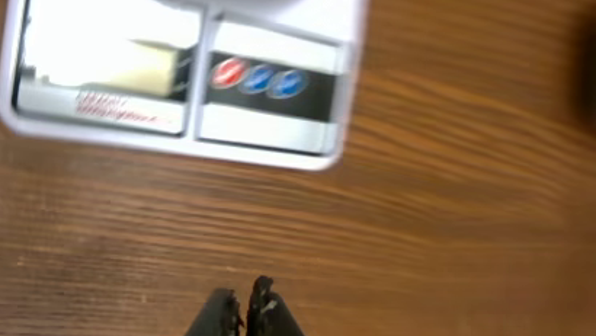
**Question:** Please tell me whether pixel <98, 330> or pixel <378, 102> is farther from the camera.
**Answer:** Pixel <378, 102>

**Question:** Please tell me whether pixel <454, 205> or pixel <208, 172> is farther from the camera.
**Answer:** Pixel <454, 205>

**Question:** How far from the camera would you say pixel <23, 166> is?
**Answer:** 7.2 inches

